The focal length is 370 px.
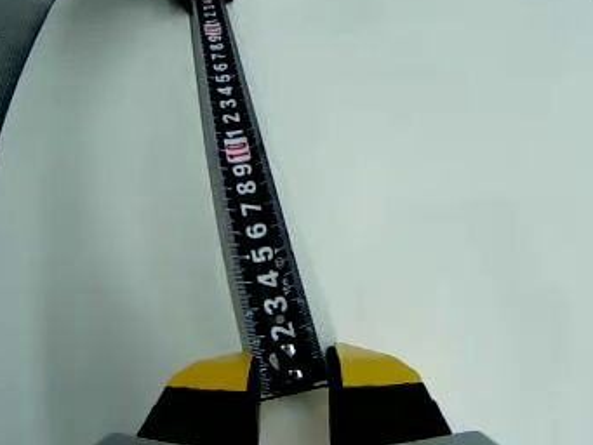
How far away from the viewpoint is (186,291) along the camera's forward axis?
0.15 metres

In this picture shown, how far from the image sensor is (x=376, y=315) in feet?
0.46

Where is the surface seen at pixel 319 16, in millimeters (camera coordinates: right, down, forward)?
(16, -137, 219)

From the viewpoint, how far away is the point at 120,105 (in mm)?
192

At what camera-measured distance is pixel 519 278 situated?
0.460 ft

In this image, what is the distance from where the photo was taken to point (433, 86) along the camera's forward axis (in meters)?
0.19

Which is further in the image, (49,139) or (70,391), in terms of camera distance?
(49,139)

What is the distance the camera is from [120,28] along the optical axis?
0.23m

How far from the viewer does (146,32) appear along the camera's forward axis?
223 millimetres

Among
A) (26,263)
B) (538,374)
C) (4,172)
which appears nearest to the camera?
(538,374)

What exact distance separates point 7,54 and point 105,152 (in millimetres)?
192

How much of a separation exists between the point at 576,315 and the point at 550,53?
0.19 metres

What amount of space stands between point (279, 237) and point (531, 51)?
22.3 cm

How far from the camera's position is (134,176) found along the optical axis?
0.17m

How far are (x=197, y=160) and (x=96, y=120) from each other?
0.252 feet

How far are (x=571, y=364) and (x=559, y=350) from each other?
10 mm

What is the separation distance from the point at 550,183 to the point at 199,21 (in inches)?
8.97

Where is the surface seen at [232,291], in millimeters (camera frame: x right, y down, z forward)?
(-25, 28, 144)

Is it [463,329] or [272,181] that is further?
[272,181]

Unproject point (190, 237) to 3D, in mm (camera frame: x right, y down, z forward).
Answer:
(-46, 7, 155)

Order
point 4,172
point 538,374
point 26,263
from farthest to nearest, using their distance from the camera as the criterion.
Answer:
point 4,172, point 26,263, point 538,374

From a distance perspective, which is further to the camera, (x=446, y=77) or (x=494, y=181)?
(x=446, y=77)

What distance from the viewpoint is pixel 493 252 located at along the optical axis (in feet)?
0.48
